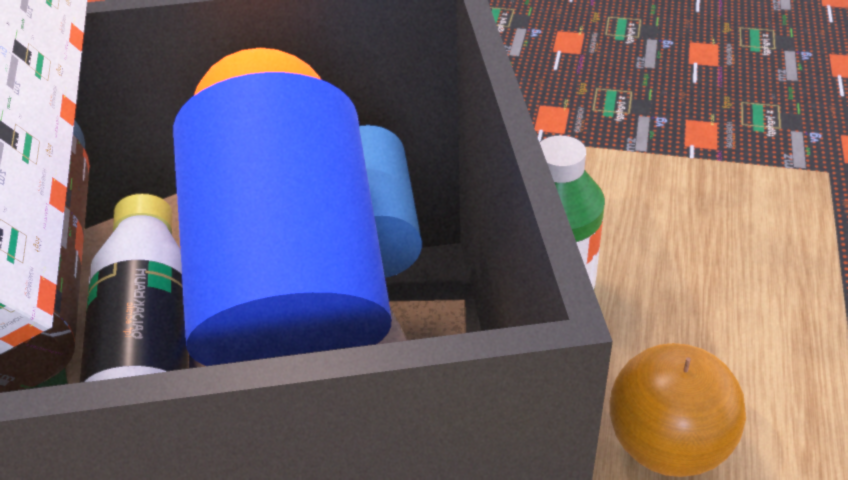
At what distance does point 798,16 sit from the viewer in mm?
2529

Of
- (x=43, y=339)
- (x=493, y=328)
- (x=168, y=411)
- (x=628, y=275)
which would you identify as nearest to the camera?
(x=168, y=411)

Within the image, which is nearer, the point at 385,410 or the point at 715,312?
the point at 385,410

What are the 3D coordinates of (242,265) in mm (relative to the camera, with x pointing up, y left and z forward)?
(-10, 73, 379)

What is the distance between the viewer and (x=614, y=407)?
54.5 cm

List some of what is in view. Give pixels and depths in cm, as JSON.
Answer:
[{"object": "mug", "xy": [276, 222], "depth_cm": 38.6}]

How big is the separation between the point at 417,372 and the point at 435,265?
0.34 m

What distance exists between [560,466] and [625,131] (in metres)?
1.87

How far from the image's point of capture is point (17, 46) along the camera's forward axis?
1.391 feet

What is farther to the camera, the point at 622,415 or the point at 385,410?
the point at 622,415

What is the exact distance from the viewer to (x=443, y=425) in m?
0.37

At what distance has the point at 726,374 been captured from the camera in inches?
20.95

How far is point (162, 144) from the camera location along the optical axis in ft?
2.00

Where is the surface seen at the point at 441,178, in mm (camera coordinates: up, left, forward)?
(43, -12, 662)

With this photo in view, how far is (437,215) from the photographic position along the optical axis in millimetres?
685

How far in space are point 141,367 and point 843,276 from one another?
1.70 meters

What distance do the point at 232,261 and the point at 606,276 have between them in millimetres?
364

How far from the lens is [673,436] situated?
516 millimetres
